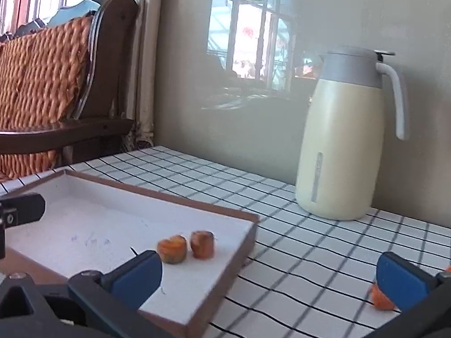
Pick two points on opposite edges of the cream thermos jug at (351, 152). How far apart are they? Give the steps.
Physical span: about 27.1 cm
Endpoints: (339, 219), (371, 50)
Span in the image = sqrt((371 - 339)^2 + (219 - 50)^2) = 172 px
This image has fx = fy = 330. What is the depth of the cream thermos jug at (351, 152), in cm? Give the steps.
Depth = focal length * physical span / span in the image = 330 * 27.1 / 172 = 52.0 cm
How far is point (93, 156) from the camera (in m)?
0.77
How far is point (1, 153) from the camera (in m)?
0.52
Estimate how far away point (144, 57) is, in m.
0.81
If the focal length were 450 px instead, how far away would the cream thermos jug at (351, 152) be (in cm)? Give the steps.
Depth = focal length * physical span / span in the image = 450 * 27.1 / 172 = 70.9 cm
